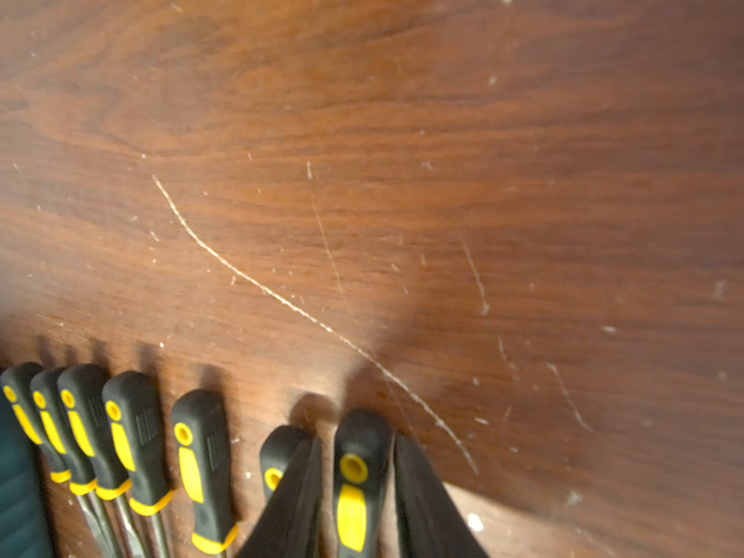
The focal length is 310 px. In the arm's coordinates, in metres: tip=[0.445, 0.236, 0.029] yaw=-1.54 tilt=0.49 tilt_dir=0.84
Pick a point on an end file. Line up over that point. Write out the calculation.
End file: at (355, 482)
Where the gripper would land: (358, 462)
Gap right in the image ≈ 0.001 m
Gap up in the image ≈ -0.003 m
Image right, in the arm's axes = (cos(yaw), sin(yaw)) = (cos(-1.54), sin(-1.54)) = (0.031, -1.000)
Image up, in the arm's axes = (-sin(yaw), cos(yaw)) = (1.000, 0.031)
Move = gap right × image right + gap up × image up = 0.001 × (0.031, -1.000) + (-0.003) × (1.000, 0.031) = (-0.003, -0.001) m
New position = tip + move = (0.445, 0.236) + (-0.003, -0.001) = (0.442, 0.235) m
Length of the move = √((-0.003)² + (-0.001)²) = 0.003 m
Lined up to begin with (within 0.02 m)? 0.003 < 0.02, so yes
